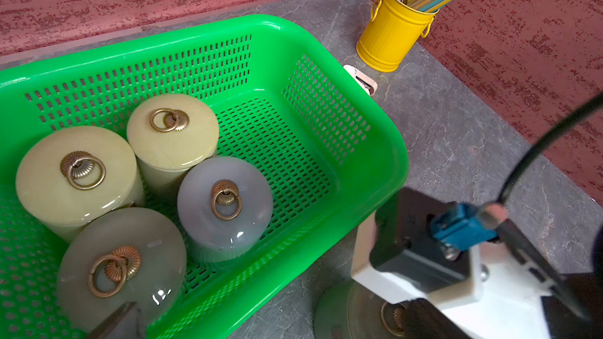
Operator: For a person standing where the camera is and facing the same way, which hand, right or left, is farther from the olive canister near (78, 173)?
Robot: right
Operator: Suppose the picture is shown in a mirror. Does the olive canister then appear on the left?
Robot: no
